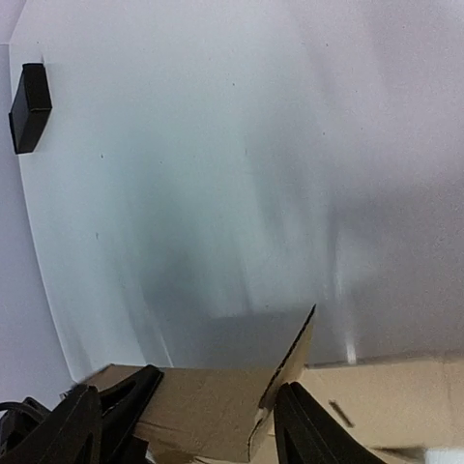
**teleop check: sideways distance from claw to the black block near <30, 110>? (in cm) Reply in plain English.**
Around 20.2 centimeters left.

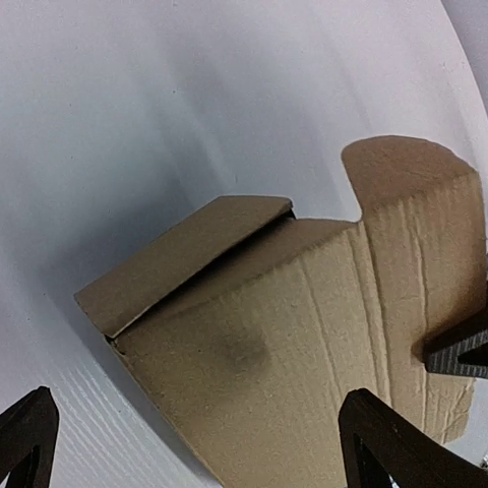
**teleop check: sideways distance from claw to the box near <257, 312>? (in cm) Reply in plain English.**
Around 1.9 centimeters right.

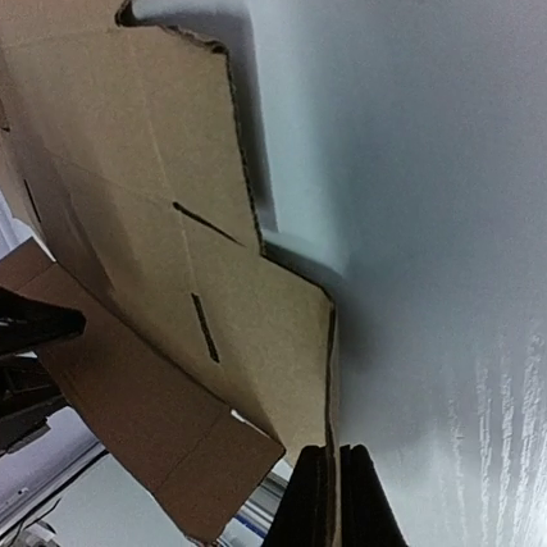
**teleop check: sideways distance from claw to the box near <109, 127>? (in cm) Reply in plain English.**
Around 6.7 centimeters left.

